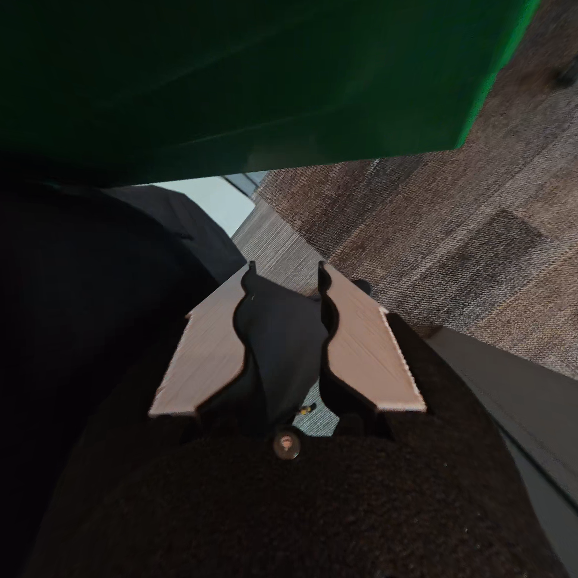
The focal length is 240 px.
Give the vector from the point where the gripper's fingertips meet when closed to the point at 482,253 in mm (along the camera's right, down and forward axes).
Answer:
(621, -99, 626)

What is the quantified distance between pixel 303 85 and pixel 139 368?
92 mm

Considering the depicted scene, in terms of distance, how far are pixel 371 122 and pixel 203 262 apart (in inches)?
6.43

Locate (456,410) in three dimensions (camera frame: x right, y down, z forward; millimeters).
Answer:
(43, 31, 62)

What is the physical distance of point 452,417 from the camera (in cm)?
6.1

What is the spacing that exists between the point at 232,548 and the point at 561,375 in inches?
15.38

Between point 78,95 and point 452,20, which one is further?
point 78,95

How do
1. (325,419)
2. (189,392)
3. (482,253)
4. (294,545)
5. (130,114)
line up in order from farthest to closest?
(325,419), (482,253), (130,114), (189,392), (294,545)

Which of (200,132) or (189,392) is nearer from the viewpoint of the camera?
(189,392)

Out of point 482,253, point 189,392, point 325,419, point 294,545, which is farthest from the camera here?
point 325,419

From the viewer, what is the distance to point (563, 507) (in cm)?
16.5

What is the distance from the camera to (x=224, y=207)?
3.149 feet

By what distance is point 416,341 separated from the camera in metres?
0.08

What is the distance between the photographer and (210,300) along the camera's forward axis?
102 millimetres

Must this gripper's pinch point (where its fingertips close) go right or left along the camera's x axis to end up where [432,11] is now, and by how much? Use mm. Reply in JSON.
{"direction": "right", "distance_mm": 26}

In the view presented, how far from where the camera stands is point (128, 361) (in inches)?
4.63

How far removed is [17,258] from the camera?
0.11 m

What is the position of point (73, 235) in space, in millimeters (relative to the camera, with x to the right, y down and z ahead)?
(-116, -29, 131)

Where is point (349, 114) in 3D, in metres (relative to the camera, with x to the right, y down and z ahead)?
(0.018, -0.052, 0.073)

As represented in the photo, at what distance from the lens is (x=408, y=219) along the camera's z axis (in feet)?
2.83

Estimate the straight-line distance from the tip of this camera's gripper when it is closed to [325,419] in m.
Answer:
0.96

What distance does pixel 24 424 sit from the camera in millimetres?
86

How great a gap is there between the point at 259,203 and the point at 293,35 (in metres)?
1.09

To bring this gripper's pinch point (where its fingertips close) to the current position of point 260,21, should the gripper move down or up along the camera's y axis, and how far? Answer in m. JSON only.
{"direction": "up", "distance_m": 0.043}

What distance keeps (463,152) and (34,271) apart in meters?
1.09

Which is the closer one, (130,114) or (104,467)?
(104,467)

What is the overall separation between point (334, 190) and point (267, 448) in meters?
1.02
